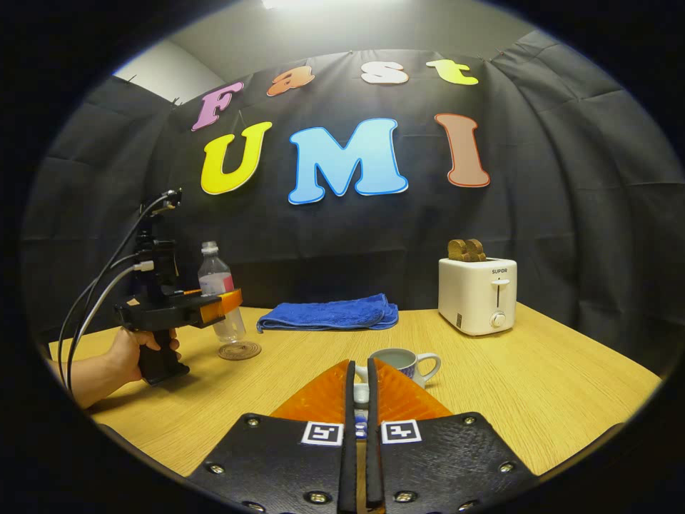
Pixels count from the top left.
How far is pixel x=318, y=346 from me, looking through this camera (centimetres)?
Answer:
41.4 cm
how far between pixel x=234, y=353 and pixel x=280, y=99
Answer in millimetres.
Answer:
970 mm
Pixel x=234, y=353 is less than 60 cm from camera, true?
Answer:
Yes
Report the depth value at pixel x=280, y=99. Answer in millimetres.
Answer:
677 mm
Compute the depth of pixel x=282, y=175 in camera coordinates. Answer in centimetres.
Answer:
65.0 cm
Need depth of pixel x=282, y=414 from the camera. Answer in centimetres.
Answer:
7.5 cm
